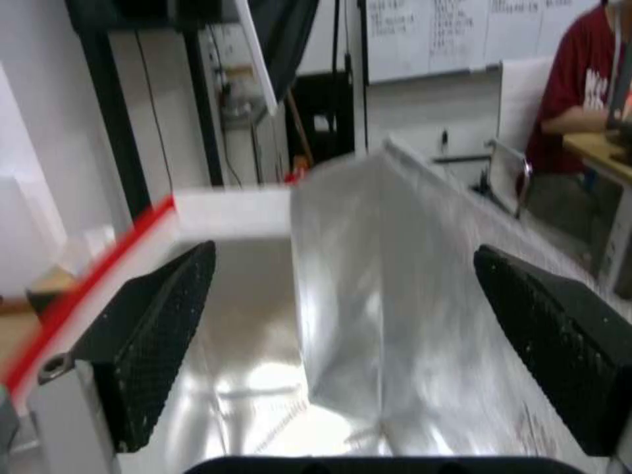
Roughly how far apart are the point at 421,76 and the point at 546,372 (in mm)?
2429

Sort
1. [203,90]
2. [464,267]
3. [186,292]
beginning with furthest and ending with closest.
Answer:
[203,90] > [464,267] > [186,292]

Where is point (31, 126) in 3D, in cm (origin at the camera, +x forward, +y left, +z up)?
(63.2, 57.2, 16.7)

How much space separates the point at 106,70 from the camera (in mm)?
705

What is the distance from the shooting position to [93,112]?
777 mm

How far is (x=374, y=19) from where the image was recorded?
2122mm

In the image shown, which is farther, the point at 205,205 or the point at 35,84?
the point at 35,84

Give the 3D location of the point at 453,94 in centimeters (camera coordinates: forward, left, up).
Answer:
(245.4, -105.2, 82.8)

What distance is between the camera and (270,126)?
6.733ft

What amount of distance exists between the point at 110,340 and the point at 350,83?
8.127 ft

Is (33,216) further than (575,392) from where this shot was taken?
Yes

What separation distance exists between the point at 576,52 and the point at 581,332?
1.735 m

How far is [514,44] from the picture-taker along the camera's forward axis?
214.9 cm

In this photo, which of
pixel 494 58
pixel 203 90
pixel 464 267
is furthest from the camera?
pixel 494 58

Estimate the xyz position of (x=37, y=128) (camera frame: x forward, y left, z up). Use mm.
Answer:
(645, 570, 167)

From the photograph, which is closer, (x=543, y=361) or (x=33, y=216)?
(x=543, y=361)

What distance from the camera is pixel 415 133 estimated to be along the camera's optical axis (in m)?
2.580

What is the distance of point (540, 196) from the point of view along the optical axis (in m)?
1.509

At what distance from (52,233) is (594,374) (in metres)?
0.868

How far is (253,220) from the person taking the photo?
26.2 cm

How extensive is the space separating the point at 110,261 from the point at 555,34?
278.7cm

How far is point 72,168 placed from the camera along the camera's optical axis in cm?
72.0

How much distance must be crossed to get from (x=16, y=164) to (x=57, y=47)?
0.690 feet
